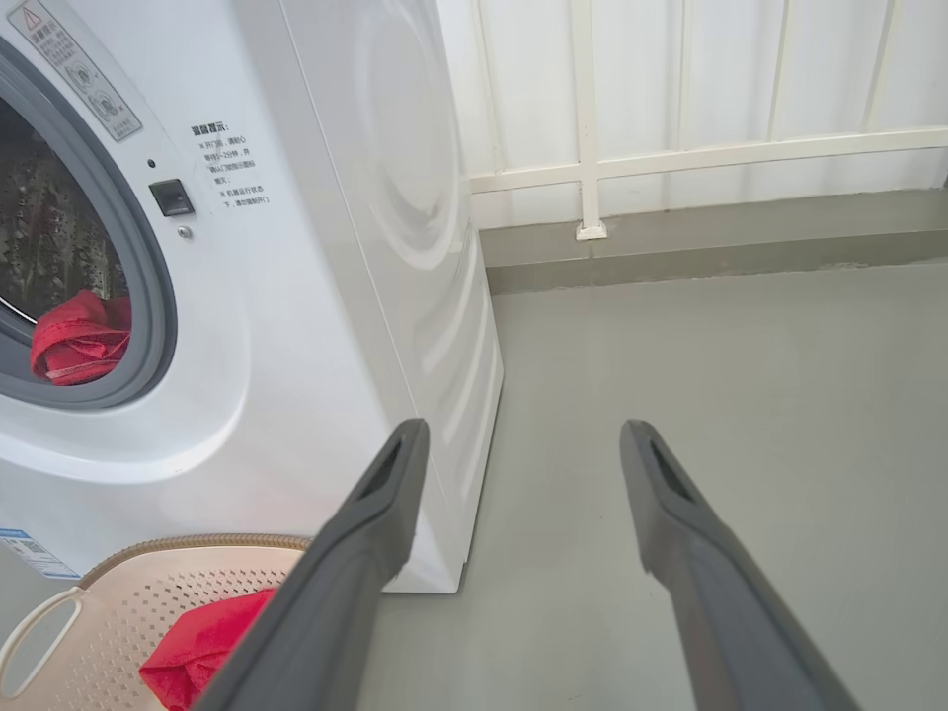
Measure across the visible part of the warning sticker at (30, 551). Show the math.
Actual size ≈ 10.1 cm
Edge pixels: (1, 528), (65, 578)
Size in pixels = √((65 - 1)² + (578 - 528)²) = 81 px
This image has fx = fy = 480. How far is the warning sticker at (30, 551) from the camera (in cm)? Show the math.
Depth = focal length · actual size / size in pixels = 480 · 10.1 / 81 = 59.9 cm
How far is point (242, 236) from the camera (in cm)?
28.9
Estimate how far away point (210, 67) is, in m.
0.237
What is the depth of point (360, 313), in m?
0.333
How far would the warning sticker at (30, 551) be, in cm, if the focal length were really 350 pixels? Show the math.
Depth = focal length · actual size / size in pixels = 350 · 10.1 / 81 = 43.6 cm
